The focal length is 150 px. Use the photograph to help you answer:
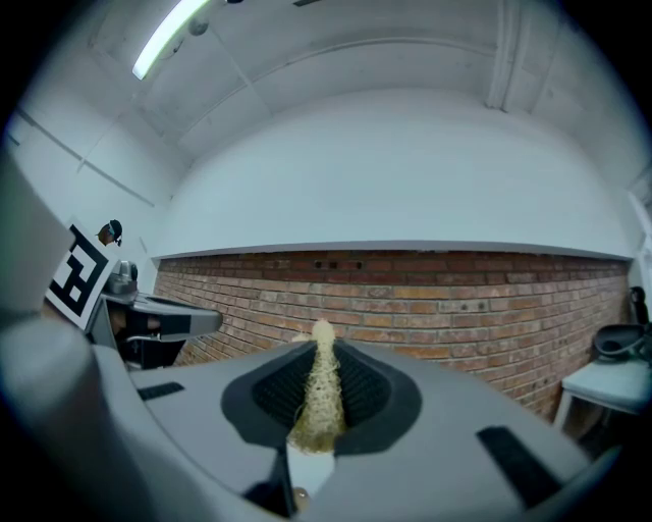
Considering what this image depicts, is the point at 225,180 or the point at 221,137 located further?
the point at 221,137

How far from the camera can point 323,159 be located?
74.7 cm

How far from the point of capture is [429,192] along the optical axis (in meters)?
0.53

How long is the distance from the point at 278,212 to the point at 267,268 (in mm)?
309

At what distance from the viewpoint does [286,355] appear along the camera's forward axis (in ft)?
0.28

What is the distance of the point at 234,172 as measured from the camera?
1.02 m

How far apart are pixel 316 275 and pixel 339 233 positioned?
0.780 ft

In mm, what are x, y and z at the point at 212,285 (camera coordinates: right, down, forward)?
(-799, 154, 917)

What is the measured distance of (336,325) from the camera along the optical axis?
0.62m

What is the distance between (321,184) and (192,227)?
113.2cm

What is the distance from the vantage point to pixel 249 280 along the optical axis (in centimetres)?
82.8

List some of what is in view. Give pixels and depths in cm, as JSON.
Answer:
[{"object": "sponge", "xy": [322, 393], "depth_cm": 8.4}]

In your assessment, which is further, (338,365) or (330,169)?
(330,169)

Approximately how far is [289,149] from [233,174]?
20.34 inches

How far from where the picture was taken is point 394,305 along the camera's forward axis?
0.58 metres

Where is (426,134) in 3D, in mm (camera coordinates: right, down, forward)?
(553, -727, 619)

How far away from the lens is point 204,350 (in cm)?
78.5

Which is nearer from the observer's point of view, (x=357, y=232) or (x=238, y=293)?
(x=357, y=232)
